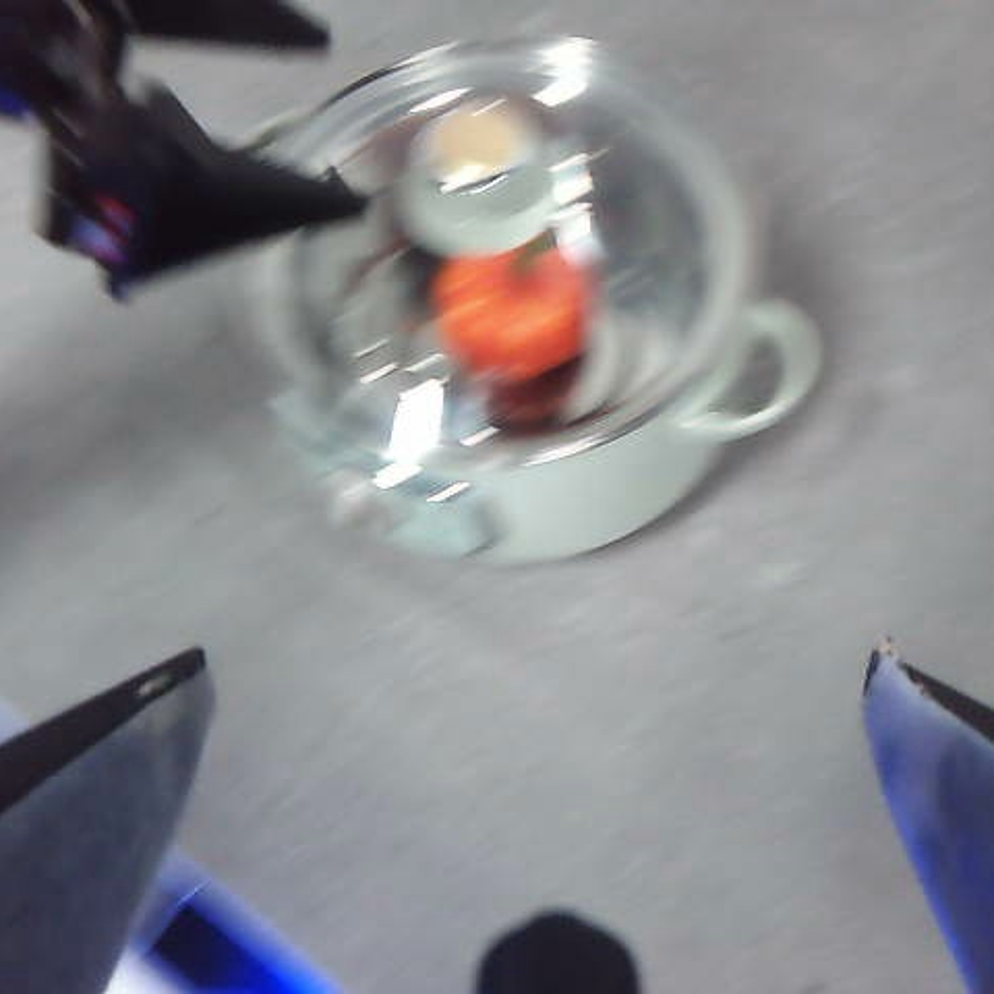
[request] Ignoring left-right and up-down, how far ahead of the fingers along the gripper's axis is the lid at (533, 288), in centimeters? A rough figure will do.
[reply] 34cm.
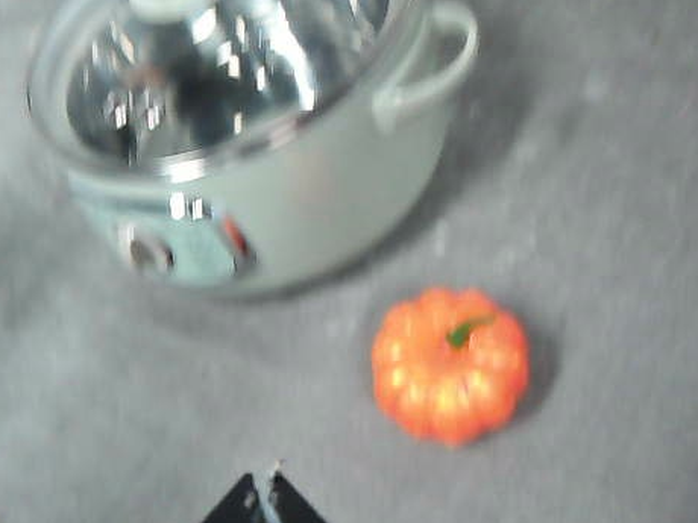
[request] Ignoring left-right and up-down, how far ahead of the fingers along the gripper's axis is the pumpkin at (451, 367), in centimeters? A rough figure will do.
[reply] 20cm.
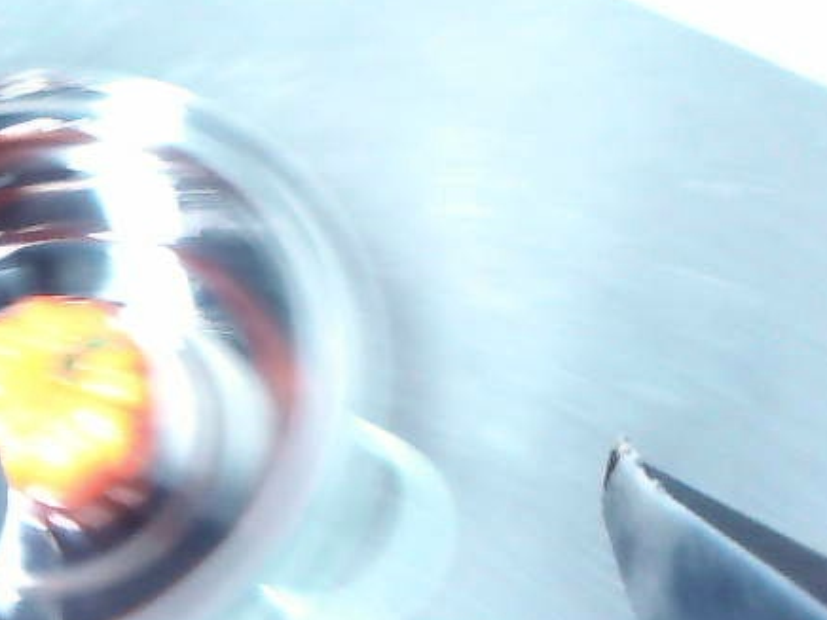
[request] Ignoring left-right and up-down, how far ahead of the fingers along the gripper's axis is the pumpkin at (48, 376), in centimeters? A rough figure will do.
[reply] 16cm.
